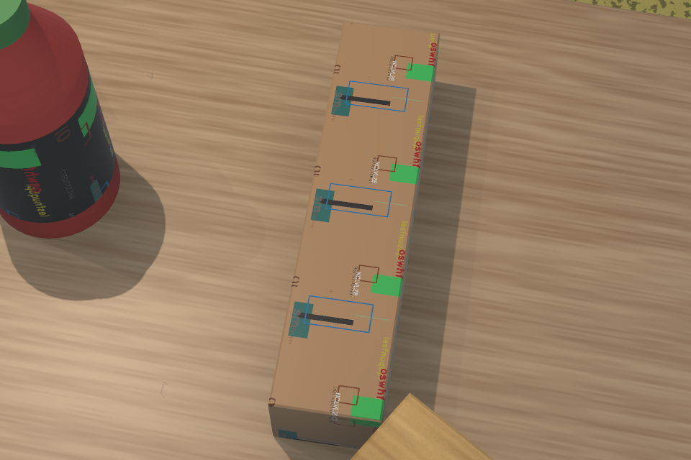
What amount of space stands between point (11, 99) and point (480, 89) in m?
0.229

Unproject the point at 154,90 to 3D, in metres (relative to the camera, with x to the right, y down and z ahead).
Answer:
(-0.091, -0.067, 0.604)

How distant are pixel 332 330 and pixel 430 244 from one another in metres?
0.082

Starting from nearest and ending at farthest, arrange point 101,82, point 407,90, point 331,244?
point 331,244 < point 407,90 < point 101,82

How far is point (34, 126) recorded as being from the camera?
0.490 m

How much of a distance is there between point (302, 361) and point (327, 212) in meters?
0.068

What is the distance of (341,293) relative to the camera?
0.512 meters

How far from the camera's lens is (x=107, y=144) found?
550 mm

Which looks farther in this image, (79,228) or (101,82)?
(101,82)

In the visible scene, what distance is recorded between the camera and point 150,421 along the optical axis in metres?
0.527

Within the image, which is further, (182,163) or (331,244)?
(182,163)

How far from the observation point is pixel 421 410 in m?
0.482

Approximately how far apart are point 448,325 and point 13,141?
19.8 cm

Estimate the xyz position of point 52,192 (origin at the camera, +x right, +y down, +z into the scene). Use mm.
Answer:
(-124, -16, 533)

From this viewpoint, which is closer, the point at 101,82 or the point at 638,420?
the point at 638,420

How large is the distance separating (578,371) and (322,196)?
0.132 meters

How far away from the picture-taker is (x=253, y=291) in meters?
0.555

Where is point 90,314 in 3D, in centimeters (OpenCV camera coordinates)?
(-11.1, 3.7, 55.0)

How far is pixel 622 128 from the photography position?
59.4cm

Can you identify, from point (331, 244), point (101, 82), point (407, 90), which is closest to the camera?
point (331, 244)

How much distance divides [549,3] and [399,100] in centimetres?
12.0

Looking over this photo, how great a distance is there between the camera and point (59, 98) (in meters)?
0.488

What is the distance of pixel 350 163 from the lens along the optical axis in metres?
0.540
